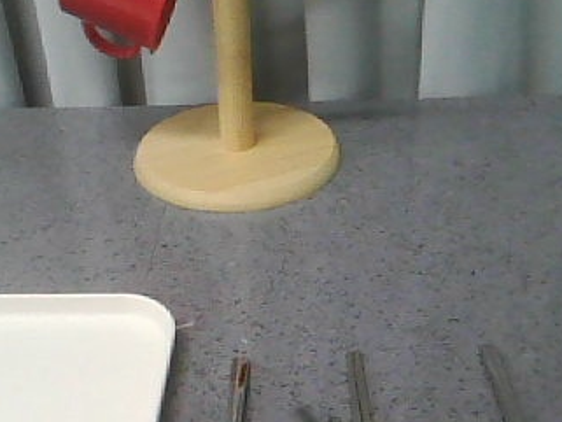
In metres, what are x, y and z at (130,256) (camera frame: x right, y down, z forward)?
(-0.094, 0.028, 0.531)

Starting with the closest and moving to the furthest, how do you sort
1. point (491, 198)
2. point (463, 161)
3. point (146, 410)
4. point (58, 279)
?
point (146, 410)
point (58, 279)
point (491, 198)
point (463, 161)

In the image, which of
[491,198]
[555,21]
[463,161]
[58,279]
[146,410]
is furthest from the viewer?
[555,21]

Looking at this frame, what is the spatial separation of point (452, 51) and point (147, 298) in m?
0.35

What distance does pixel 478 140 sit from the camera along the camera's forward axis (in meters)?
0.65

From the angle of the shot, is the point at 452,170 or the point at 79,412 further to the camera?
the point at 452,170

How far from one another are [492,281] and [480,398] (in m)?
0.10

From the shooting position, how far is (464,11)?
0.68m

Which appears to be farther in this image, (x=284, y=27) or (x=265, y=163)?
(x=284, y=27)

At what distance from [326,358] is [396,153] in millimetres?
228

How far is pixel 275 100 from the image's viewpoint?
0.74 metres

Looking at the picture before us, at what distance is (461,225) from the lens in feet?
1.81

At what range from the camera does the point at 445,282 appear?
0.50 metres

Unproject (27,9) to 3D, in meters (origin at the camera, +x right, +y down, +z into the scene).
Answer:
(-0.205, -0.162, 0.700)

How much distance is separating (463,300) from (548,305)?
0.05 m

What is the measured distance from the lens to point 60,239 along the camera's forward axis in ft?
1.80

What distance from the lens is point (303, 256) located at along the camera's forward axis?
1.727 ft

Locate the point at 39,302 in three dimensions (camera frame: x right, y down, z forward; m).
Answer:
(-0.136, 0.051, 0.477)

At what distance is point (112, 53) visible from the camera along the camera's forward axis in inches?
23.50

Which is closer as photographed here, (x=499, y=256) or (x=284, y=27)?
(x=499, y=256)

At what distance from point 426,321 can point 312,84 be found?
11.80 inches

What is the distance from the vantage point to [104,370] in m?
0.44

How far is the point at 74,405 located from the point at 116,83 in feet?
1.21
